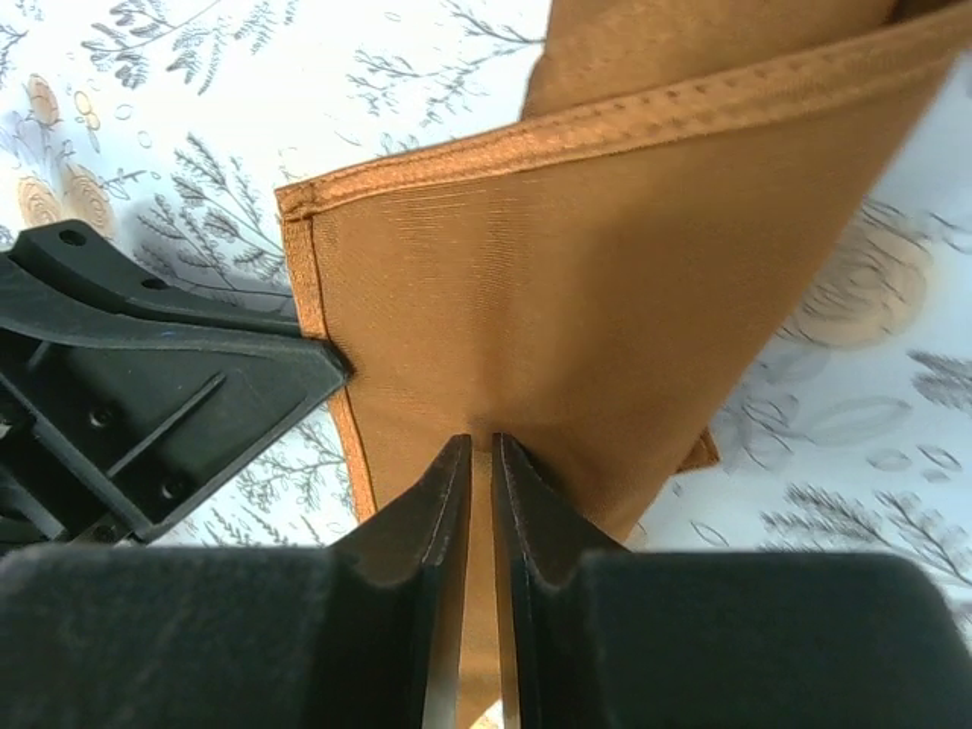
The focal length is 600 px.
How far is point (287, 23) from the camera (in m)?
0.152
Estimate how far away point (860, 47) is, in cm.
9.3
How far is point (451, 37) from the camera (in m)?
0.132
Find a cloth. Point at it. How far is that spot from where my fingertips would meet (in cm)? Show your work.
Where the fingertips would meet: pixel (481, 448), depth ≈ 14.9 cm
Cloth: pixel (532, 280), depth ≈ 13.6 cm
Forward = object depth - fingertip depth = 13.6 - 14.9 = -1.3 cm
Right of the fingertips ≈ 1.2 cm
Down from the fingertips ≈ -4.0 cm
Distance = √(forward² + right² + down²) = √((-1.3)² + 1.2² + (-4.0)²) = 4.4 cm
